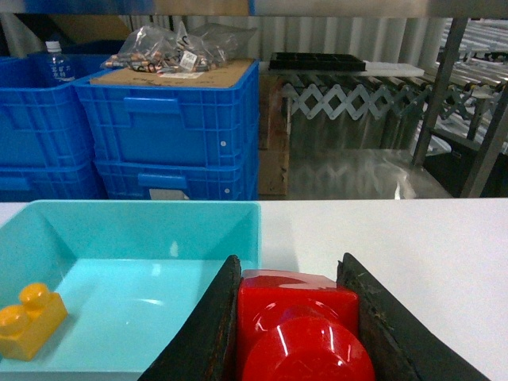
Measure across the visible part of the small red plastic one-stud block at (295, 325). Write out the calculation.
True size ~ 3.0 cm
Opposite edges: (238, 325), (357, 325)
Size in the image = 357 - 238 = 119 px
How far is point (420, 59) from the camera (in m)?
2.008
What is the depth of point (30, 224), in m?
0.424
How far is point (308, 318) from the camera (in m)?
0.068
